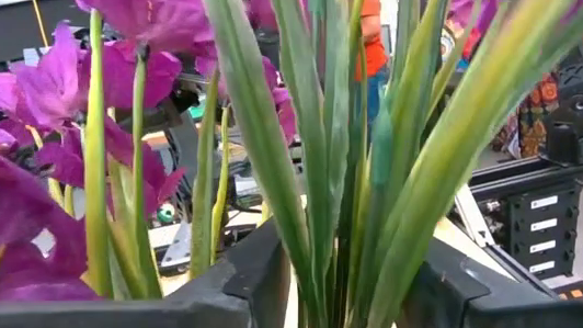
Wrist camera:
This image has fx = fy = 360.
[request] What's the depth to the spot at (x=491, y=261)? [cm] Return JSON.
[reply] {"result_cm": 43.0}
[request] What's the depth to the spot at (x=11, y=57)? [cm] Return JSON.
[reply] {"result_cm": 381.1}
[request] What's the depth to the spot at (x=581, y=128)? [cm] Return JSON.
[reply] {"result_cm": 54.7}
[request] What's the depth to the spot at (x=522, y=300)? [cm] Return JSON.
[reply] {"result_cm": 5.5}
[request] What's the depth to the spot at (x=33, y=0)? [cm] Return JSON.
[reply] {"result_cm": 365.2}
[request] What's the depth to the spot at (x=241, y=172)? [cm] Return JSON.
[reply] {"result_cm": 53.6}
